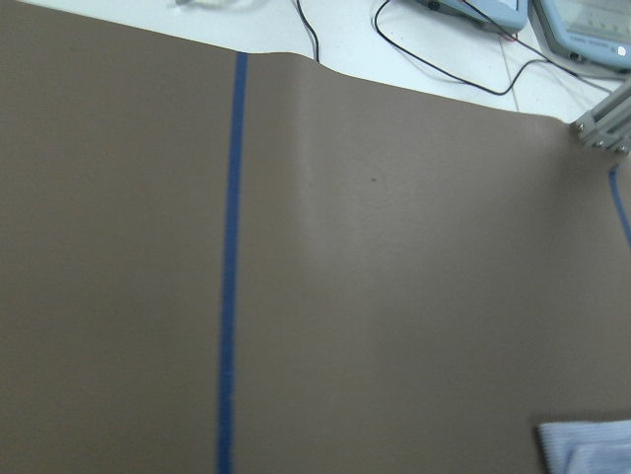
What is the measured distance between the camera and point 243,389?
0.296 m

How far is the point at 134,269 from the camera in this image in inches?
12.18

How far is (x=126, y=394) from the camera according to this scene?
27.7 centimetres

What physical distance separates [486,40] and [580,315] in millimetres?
491

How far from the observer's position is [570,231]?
0.439 metres

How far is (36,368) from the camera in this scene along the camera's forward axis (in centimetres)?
26.9

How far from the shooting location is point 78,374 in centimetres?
27.4

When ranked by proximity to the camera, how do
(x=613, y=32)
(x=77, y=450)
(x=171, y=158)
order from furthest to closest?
(x=613, y=32)
(x=171, y=158)
(x=77, y=450)

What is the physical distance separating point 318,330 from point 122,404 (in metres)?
0.134

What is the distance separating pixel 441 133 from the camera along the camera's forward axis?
446mm

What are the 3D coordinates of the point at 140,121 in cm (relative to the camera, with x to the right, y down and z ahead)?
(-13.7, -9.2, 35.9)

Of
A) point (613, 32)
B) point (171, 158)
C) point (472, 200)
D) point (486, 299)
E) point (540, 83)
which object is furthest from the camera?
point (613, 32)

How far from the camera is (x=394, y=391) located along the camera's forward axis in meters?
0.324

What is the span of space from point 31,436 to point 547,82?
778 millimetres

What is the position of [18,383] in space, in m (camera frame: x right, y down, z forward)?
(-0.172, 0.083, 0.264)

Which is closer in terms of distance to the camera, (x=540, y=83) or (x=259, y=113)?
(x=259, y=113)

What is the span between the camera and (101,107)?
35.4cm

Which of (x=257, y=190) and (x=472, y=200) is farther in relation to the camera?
(x=472, y=200)

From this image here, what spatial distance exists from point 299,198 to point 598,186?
1.076 feet

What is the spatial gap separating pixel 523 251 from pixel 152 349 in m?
0.319

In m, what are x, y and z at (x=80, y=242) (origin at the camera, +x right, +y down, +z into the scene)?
(-0.158, 0.002, 0.307)

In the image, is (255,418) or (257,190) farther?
(257,190)
